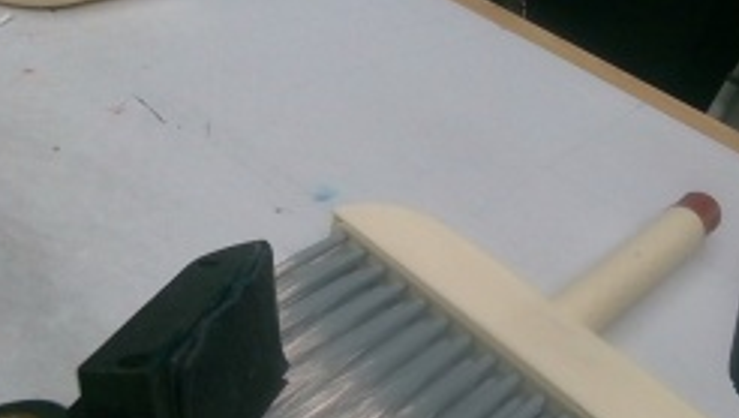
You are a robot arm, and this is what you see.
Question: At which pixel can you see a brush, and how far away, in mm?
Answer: (527, 398), 184 mm

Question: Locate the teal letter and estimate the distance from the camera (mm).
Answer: Not in view.

